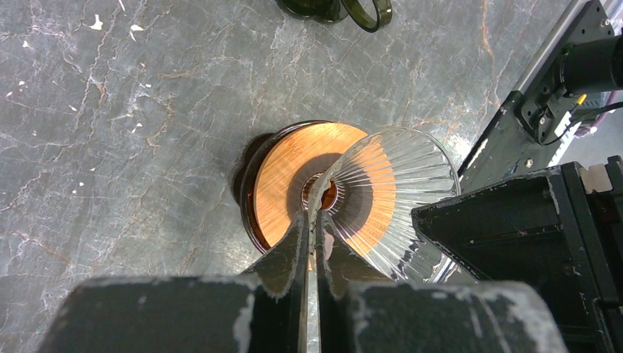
How far away from the viewer does pixel 522,150 sit?
A. 1755 millimeters B. 849 millimeters C. 410 millimeters
=> C
Is pixel 570,47 farther from the camera than pixel 160,219, or is it the other way around?
A. pixel 160,219 B. pixel 570,47
=> B
Need the camera-distance difference: pixel 181,107 minus pixel 148,329.
A. 50 millimeters B. 107 millimeters C. 24 millimeters D. 226 millimeters
=> D
Say the depth of pixel 259,59.
A. 912 millimeters B. 275 millimeters C. 501 millimeters
=> B
